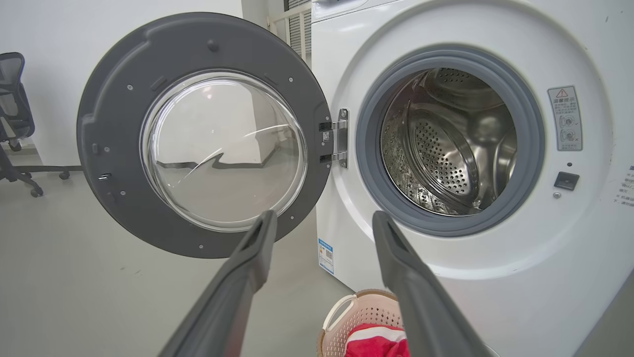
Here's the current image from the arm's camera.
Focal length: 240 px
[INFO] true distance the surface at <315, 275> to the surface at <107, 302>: 64.3 cm
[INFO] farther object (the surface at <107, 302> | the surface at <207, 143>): the surface at <107, 302>
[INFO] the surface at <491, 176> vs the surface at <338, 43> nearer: the surface at <338, 43>
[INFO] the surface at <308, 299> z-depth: 70.4 cm
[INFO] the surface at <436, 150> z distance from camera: 72.3 cm
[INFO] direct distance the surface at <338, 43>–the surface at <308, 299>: 66.2 cm
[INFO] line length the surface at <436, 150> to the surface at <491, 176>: 15.8 cm
